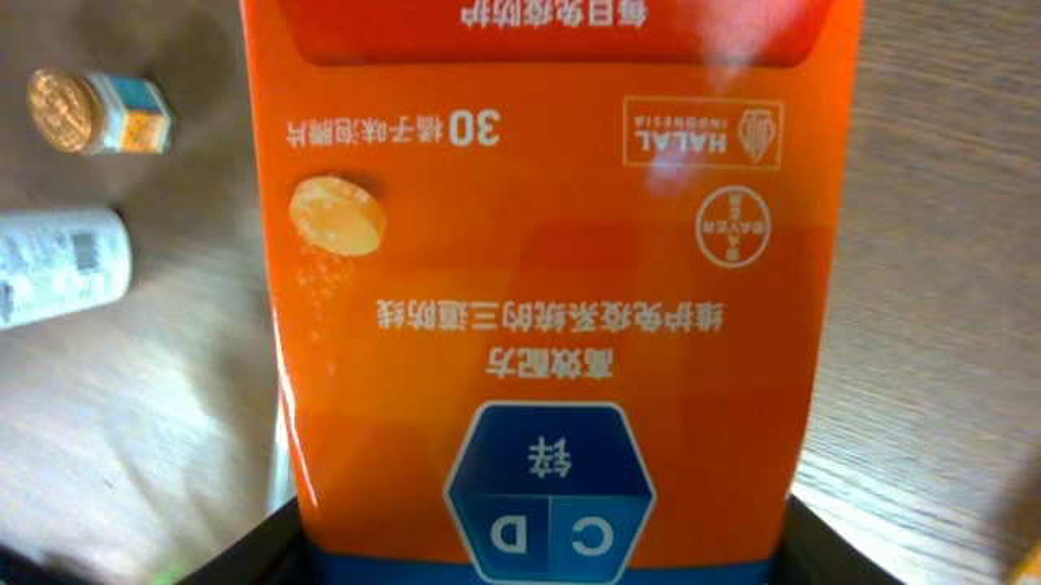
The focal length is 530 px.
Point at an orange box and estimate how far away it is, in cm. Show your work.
Pixel: (550, 179)
Edges: (270, 292), (825, 292)
Span in the image = 825 − 270 = 555 px
True span ≈ 6.3 cm
Distance = focal length × true span / span in the image = 530 × 6.3 / 555 = 6.0 cm
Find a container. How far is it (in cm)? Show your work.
Pixel: (62, 244)
Edges: (62, 210), (66, 312)
Span in the image = √((66 − 62)² + (312 − 210)²) = 102 px
True span ≈ 6.3 cm
Distance = focal length × true span / span in the image = 530 × 6.3 / 102 = 32.7 cm
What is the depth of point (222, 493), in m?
0.379
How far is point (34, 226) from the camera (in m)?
0.301
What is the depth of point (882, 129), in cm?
22.0
